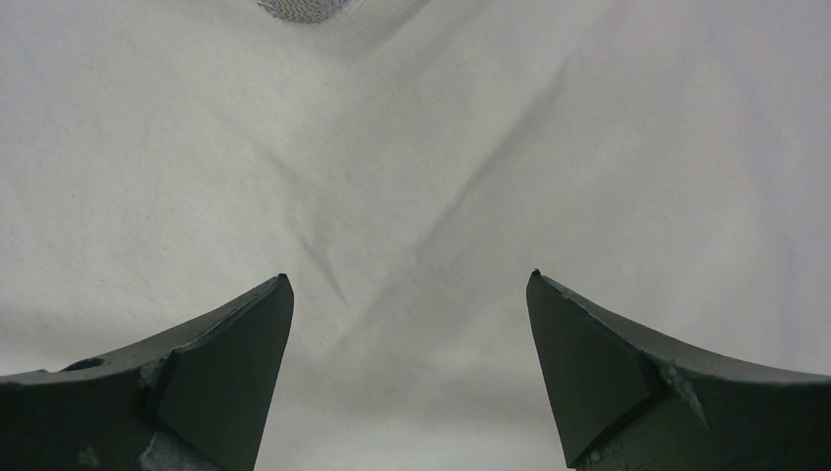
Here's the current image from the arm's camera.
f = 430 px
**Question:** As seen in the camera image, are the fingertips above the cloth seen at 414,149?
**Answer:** no

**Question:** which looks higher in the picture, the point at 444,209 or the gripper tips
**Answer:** the point at 444,209

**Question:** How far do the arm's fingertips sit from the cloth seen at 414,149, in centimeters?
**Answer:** 11.8 cm

